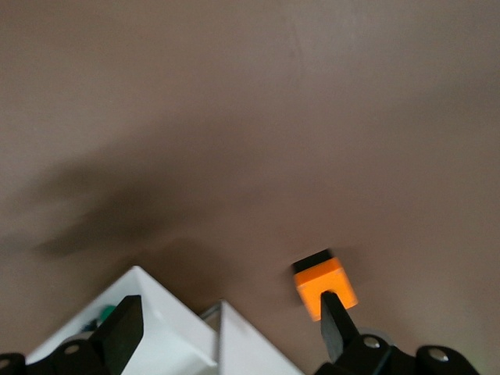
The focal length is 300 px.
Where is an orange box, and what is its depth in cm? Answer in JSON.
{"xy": [320, 273], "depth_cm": 47.2}
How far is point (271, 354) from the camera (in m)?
0.554
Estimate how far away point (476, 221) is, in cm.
51.4
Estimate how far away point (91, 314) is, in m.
0.448
